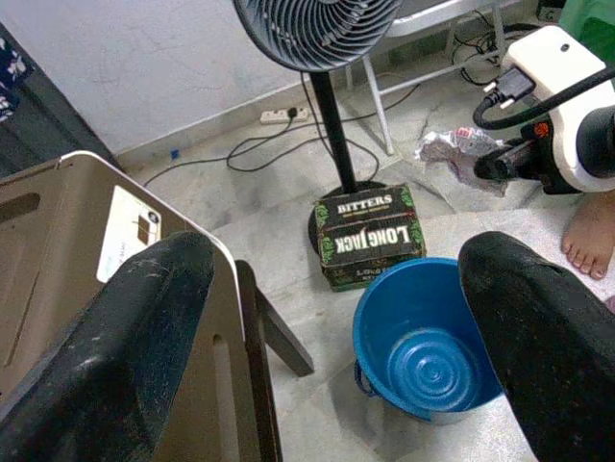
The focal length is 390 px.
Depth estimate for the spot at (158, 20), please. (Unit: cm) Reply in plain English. Looking through the camera, the spot at (158, 20) is about 113.4 centimeters away.
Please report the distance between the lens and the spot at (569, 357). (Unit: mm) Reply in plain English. Looking through the camera, the spot at (569, 357) is about 62 millimeters away.
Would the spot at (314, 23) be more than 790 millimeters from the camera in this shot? No
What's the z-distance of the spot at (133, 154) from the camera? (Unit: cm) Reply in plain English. Relative to the camera, the spot at (133, 154) sits at a depth of 136.7 centimeters.
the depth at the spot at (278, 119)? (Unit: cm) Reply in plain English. From where the picture was taken, the spot at (278, 119) is about 137.2 centimeters away.
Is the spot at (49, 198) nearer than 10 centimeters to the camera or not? No
